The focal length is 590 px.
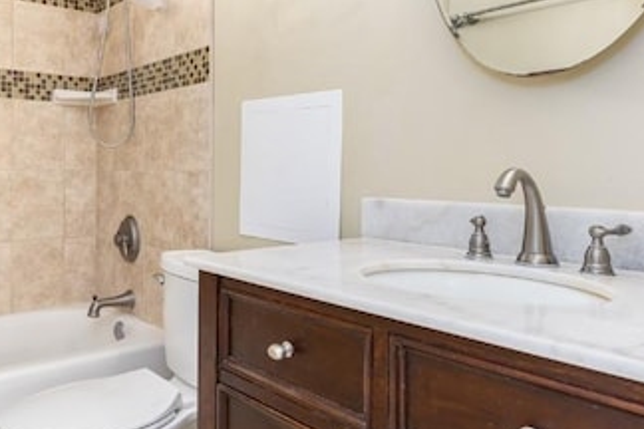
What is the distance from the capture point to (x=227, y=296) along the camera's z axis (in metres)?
1.09

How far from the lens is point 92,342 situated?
2.49 meters

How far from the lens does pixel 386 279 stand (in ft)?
3.80

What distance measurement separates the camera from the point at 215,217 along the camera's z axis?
2.06 meters

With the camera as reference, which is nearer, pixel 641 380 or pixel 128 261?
pixel 641 380

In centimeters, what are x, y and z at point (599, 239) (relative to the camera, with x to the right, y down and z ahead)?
(46, 4, 109)

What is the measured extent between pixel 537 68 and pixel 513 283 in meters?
0.43

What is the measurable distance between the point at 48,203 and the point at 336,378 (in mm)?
2124

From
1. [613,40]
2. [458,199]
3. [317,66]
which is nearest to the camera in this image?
[613,40]

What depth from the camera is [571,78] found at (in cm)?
120

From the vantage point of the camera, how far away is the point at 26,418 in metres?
1.46

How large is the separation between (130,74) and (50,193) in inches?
26.9

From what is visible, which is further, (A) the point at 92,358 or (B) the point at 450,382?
(A) the point at 92,358

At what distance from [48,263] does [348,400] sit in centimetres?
214

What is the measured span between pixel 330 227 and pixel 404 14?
0.59m

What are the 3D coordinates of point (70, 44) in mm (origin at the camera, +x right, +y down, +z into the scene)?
(-1192, -805, 2592)

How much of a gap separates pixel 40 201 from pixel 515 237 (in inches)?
83.2

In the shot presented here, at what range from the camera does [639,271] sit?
1.12 metres

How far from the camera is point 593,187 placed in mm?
1183

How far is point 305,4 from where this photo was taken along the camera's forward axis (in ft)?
5.56

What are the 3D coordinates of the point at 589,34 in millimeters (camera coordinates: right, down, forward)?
(484, -338, 1160)

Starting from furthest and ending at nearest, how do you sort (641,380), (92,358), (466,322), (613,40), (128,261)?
(128,261) > (92,358) > (613,40) > (466,322) > (641,380)

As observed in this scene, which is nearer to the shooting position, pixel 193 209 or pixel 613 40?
pixel 613 40
